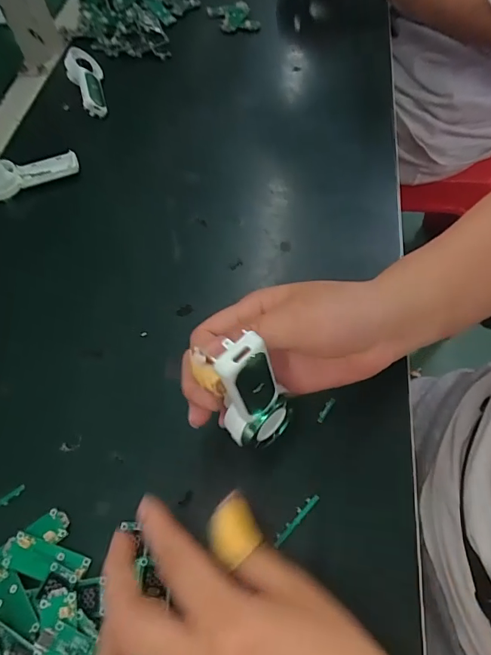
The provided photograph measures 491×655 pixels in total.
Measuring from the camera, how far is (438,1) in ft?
1.815

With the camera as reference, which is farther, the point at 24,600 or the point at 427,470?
the point at 427,470

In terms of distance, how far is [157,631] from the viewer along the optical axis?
175mm

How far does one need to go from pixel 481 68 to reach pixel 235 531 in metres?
0.672

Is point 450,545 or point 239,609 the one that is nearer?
point 239,609

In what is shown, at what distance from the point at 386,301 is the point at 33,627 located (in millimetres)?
253

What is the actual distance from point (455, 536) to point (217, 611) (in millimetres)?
235

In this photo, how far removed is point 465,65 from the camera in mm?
602

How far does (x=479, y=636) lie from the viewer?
0.306 meters

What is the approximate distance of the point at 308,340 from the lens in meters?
0.218

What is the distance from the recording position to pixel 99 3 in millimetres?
569

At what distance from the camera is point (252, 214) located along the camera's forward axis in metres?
0.390

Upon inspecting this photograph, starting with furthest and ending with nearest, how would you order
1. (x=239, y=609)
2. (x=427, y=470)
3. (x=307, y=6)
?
(x=307, y=6)
(x=427, y=470)
(x=239, y=609)

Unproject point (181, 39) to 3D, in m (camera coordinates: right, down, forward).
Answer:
(-0.078, -0.349, 0.537)

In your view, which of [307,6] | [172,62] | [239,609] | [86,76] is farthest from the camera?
[307,6]

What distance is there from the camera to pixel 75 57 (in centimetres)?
47.9

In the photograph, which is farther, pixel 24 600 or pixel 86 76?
pixel 86 76

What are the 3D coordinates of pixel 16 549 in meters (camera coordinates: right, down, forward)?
(-0.133, 0.129, 0.257)

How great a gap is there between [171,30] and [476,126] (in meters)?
0.445

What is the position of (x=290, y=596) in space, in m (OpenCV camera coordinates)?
(0.019, 0.113, 0.187)

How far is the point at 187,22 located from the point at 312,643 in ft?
2.123

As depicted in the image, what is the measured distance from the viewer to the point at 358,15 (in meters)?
0.596

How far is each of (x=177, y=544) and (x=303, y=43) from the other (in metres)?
0.628
